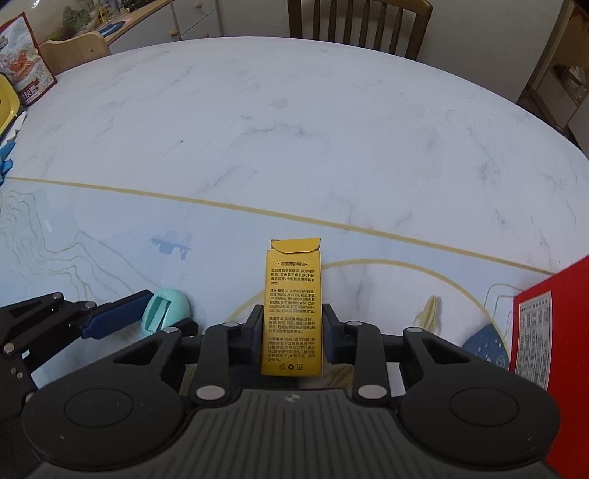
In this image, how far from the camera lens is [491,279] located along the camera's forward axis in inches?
7.05

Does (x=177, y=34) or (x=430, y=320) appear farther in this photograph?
(x=177, y=34)

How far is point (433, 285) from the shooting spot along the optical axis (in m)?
0.180

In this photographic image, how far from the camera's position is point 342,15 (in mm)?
669

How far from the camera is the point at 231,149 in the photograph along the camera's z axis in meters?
0.233

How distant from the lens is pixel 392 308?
0.174 meters

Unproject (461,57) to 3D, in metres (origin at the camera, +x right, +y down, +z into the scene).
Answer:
(0.656, -0.729, 0.725)

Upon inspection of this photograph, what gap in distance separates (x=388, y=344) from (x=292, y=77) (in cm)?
30.3

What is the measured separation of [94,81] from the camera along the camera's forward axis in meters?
0.328

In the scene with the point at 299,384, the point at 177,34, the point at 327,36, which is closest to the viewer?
the point at 299,384

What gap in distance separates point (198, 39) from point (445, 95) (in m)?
0.389

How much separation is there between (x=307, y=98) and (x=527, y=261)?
274 millimetres

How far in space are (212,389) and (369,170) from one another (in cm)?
20.9

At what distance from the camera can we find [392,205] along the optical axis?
20.7cm

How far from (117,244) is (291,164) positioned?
0.161 metres

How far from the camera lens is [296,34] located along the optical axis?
2.371 feet

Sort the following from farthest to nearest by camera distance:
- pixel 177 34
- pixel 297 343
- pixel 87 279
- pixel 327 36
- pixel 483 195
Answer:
pixel 327 36, pixel 177 34, pixel 483 195, pixel 87 279, pixel 297 343

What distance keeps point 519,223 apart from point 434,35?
94.6 cm

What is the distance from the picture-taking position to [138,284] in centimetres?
18.3

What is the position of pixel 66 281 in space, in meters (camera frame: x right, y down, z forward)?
(-0.201, 0.031, 0.183)

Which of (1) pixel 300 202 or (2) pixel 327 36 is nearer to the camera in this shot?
(1) pixel 300 202

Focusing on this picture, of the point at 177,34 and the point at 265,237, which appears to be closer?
the point at 265,237

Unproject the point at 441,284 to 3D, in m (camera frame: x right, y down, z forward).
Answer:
(0.110, 0.028, 0.180)
